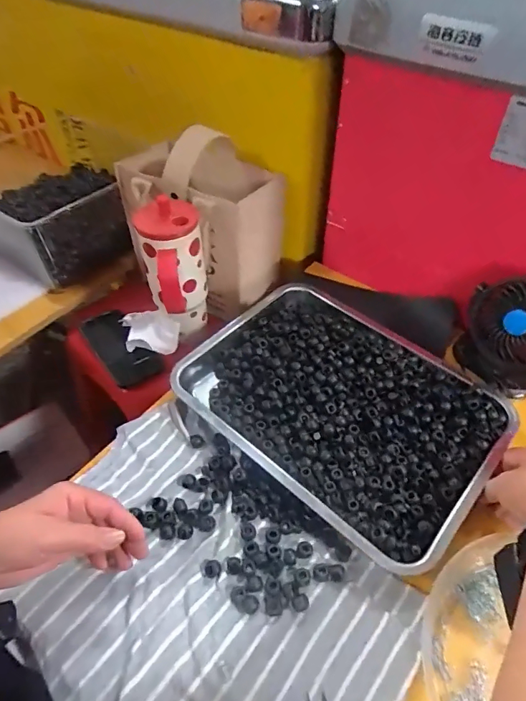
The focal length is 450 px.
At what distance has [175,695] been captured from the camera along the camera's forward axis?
0.371 m

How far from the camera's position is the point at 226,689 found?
374 millimetres

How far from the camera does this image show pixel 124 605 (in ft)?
1.366

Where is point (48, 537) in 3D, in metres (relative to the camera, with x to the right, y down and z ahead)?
(-0.168, 0.147, 0.356)

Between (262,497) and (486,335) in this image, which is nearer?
(262,497)

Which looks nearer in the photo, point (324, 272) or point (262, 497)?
point (262, 497)

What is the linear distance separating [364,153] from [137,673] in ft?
2.016

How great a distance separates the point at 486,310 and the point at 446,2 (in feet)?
1.039

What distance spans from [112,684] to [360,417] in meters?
0.346

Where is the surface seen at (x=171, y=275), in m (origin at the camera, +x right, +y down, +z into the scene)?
(-0.116, -0.095, 0.578)

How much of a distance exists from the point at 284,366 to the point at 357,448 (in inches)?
5.19

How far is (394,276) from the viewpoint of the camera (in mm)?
709

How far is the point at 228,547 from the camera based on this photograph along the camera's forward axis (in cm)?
44.7

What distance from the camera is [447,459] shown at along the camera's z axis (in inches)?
19.28

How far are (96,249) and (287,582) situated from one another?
23.79 inches

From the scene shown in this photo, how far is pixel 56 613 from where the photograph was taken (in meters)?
0.413

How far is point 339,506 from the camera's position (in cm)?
46.7

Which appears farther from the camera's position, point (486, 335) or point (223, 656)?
point (486, 335)

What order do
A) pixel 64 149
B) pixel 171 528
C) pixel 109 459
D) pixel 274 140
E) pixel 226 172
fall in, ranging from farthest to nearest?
pixel 64 149 → pixel 274 140 → pixel 226 172 → pixel 109 459 → pixel 171 528

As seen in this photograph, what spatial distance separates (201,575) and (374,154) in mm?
533

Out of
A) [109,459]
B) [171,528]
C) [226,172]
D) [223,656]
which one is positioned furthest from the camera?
[226,172]

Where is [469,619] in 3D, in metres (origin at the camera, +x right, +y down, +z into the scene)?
(0.185, 0.240, 0.406)

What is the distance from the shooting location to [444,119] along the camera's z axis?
0.507m
